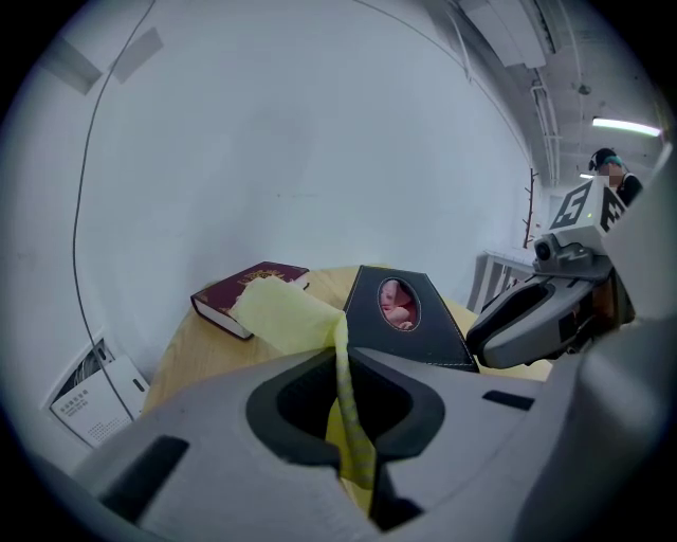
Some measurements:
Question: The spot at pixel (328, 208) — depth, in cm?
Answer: 47 cm.

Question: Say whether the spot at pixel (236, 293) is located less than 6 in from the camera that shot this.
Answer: Nope.

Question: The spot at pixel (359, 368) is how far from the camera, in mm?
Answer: 82 mm.

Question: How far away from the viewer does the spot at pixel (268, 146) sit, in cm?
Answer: 35 cm.

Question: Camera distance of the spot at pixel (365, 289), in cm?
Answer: 20 cm.

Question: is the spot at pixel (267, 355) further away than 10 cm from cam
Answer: Yep.

